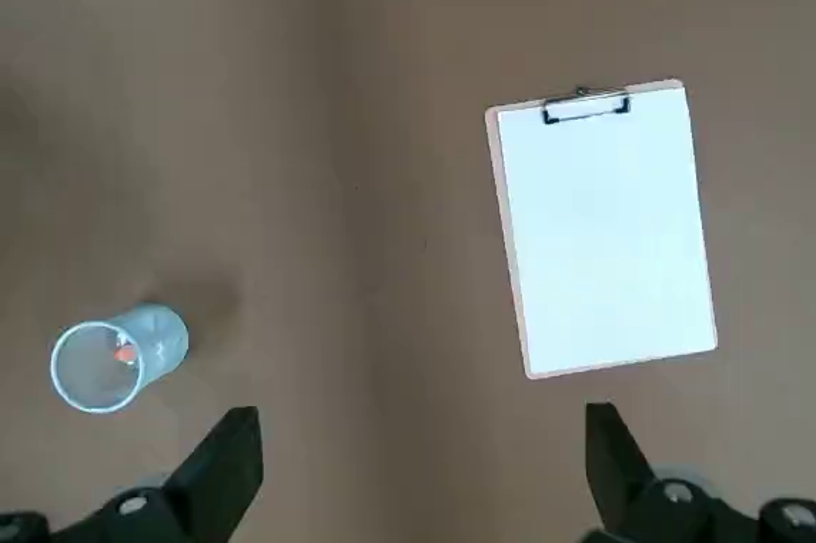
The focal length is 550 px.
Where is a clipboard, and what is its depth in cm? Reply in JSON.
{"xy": [594, 170], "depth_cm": 61.7}
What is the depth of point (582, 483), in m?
0.634
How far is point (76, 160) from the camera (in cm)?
61.6
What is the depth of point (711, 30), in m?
0.614
